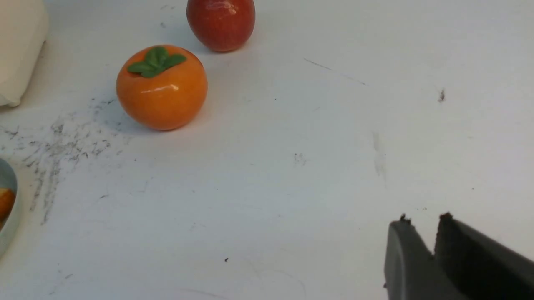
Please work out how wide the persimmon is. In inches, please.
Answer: 3.2
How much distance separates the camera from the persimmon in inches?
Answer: 12.9
